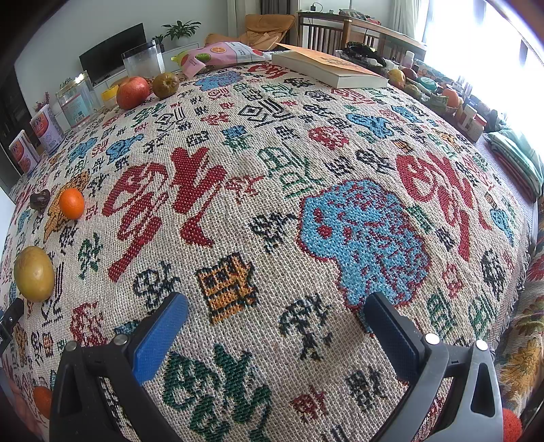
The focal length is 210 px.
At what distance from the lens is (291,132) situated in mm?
189

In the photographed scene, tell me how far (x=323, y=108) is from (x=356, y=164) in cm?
10.8

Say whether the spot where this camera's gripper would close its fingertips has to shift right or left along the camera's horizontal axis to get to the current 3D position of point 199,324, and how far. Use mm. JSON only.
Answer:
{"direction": "left", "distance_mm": 43}

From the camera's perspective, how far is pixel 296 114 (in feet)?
0.681

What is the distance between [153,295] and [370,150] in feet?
0.717

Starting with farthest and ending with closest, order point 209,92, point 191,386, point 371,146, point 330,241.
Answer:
point 209,92 > point 371,146 > point 330,241 > point 191,386

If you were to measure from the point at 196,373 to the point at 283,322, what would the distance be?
0.057m

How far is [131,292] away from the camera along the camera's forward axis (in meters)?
0.111

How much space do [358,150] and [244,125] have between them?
4.66 inches

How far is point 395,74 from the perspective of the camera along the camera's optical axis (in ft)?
1.373

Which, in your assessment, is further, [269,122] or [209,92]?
[209,92]

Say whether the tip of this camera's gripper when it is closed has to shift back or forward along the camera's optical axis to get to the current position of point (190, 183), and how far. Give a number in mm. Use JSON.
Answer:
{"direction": "forward", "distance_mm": 27}

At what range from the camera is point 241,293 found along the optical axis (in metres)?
0.113

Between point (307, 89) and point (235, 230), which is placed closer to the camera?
point (235, 230)

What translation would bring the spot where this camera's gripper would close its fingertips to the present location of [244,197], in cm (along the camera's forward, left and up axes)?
(1.8, 2.3, 6.3)

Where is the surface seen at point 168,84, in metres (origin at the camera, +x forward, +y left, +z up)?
(0.247, 0.177, 0.247)

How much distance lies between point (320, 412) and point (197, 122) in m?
0.282

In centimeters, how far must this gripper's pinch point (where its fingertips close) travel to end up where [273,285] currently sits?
1.6

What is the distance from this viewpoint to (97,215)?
143 millimetres

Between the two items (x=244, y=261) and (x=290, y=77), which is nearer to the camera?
(x=244, y=261)

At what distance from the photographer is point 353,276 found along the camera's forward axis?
0.117m

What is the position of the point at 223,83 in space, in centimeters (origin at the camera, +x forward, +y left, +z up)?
(27.9, 8.8, 25.6)

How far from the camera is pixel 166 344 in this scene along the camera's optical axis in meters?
0.079

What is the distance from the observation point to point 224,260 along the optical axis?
0.123 metres

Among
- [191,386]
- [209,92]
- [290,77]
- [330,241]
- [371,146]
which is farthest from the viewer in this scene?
[290,77]

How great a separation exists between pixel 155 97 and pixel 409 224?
0.433 metres

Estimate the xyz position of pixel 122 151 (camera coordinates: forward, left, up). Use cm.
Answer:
(19.3, 18.9, 10.3)
